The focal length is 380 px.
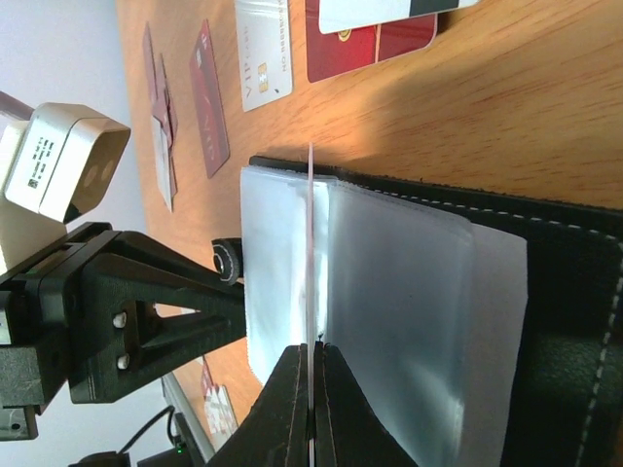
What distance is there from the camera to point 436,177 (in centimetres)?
8.9

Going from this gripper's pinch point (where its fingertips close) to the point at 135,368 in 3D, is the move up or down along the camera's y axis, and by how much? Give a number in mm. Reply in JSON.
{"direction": "down", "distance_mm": 28}

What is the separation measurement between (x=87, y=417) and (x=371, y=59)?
0.83 m

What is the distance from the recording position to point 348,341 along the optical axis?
0.10 meters

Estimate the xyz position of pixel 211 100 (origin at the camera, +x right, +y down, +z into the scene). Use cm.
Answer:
(-6.0, -8.0, 23.4)

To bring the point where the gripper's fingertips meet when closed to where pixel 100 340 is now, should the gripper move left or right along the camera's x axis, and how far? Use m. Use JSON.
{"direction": "left", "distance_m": 0.088}

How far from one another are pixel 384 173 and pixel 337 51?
3.7 centimetres

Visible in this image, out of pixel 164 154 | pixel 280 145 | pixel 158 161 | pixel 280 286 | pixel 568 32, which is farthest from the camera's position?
pixel 158 161

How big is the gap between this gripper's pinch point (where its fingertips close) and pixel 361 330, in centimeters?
1.6

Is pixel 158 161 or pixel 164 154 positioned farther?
pixel 158 161

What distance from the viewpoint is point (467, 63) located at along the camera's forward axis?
0.08 metres

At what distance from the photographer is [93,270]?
154 millimetres

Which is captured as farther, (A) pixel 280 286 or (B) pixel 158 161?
(B) pixel 158 161

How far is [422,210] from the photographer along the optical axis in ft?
0.25

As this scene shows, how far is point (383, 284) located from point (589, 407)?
42mm

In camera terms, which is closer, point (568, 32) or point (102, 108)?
point (568, 32)

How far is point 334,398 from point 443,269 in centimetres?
3.0

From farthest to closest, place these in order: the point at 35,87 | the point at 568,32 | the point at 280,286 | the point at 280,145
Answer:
1. the point at 35,87
2. the point at 280,145
3. the point at 280,286
4. the point at 568,32

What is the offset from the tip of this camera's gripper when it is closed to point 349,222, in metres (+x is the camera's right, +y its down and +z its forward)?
(0.010, -0.036, 0.003)

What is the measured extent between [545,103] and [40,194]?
6.38 inches

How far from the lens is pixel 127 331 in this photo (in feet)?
0.55

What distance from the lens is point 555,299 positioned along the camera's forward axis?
6.4cm

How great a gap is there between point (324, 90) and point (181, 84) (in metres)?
0.22

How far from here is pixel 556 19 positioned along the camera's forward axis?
6.3 cm

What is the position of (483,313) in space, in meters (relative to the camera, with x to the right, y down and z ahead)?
(0.030, 0.014, 0.066)

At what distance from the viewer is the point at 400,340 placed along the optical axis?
83 millimetres

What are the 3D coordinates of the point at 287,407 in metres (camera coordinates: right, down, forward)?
(-0.004, 0.030, 0.065)
